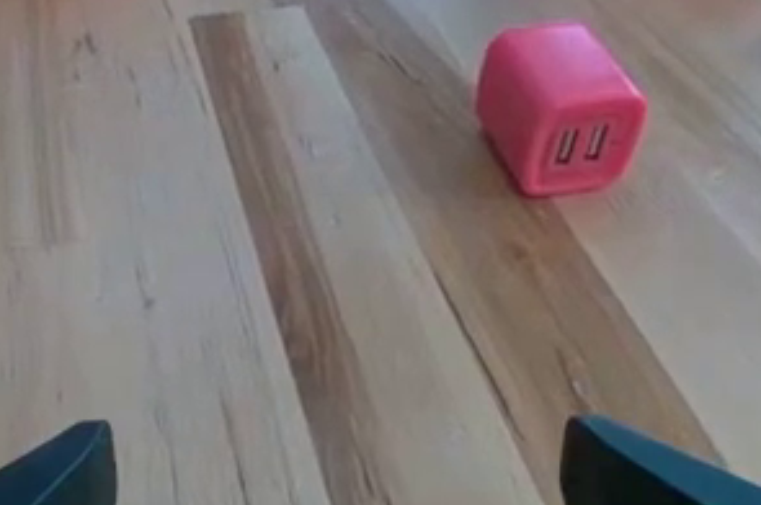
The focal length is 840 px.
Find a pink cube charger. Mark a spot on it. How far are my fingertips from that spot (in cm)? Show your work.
Where the fingertips would meet: at (359, 448), depth ≈ 10.9 cm
Pink cube charger: at (561, 101), depth ≈ 22.0 cm
Forward = object depth - fingertip depth = 22.0 - 10.9 = 11.1 cm
Right of the fingertips ≈ 6.4 cm
Down from the fingertips ≈ -7.2 cm
Distance = √(forward² + right² + down²) = √(11.1² + 6.4² + (-7.2)²) = 14.7 cm
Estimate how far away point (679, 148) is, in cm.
26.0
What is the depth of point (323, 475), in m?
0.181
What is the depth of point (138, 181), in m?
0.248
